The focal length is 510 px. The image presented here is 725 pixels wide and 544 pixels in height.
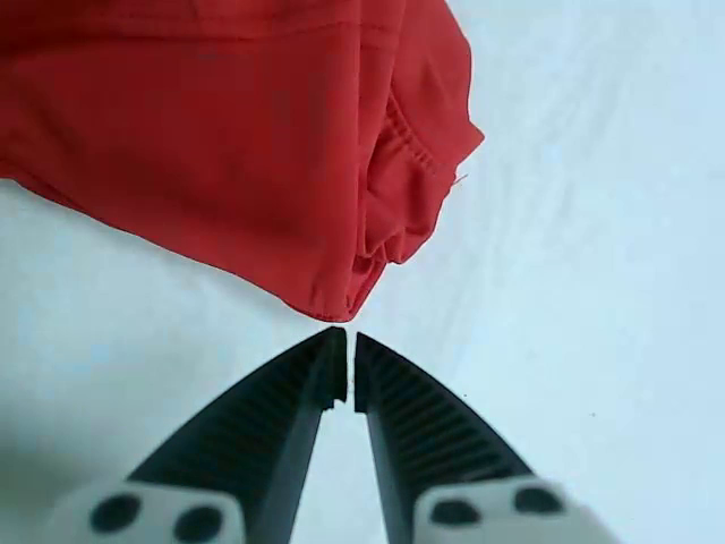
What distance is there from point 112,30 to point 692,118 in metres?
0.194

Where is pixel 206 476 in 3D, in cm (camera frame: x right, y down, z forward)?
(-2.7, 3.3, 8.2)

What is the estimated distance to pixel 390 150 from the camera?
0.158m

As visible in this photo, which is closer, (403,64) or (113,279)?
(403,64)

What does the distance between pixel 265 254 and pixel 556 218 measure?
0.108 meters

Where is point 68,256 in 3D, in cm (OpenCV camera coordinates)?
(-10.5, -0.5, 17.6)

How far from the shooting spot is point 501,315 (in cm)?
19.7

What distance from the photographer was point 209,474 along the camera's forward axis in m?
0.082

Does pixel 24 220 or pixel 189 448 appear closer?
pixel 189 448

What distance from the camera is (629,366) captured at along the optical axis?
0.682 ft

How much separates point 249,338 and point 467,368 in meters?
0.084

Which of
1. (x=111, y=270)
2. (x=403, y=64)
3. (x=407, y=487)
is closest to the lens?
(x=407, y=487)

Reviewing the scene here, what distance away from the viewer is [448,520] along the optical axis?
0.238 ft

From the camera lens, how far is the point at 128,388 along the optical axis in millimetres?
187

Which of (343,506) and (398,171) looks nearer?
(398,171)

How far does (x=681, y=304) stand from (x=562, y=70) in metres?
0.104

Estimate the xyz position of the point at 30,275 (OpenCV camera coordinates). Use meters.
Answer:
(-0.118, 0.001, 0.175)

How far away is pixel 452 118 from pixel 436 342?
0.273ft

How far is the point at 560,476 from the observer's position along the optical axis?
0.215 metres

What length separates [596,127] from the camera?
185mm

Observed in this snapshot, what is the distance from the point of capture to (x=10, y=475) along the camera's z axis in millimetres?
189

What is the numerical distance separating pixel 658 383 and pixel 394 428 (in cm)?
16.1

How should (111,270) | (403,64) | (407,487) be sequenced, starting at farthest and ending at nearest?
(111,270) > (403,64) > (407,487)
